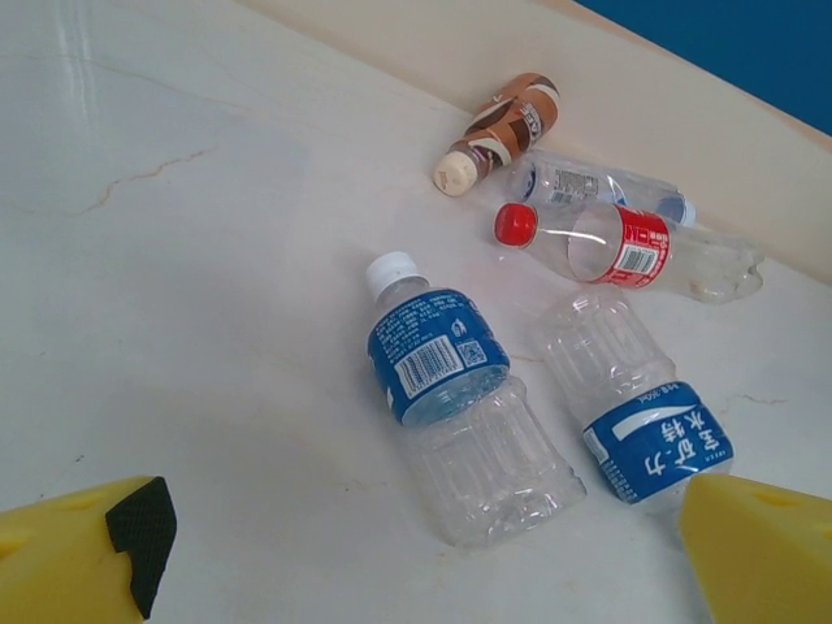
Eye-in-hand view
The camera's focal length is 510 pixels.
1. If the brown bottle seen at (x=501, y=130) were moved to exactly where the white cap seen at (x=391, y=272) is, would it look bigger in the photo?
Yes.
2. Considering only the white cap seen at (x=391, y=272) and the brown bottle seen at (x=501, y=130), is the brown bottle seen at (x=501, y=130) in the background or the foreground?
The background.
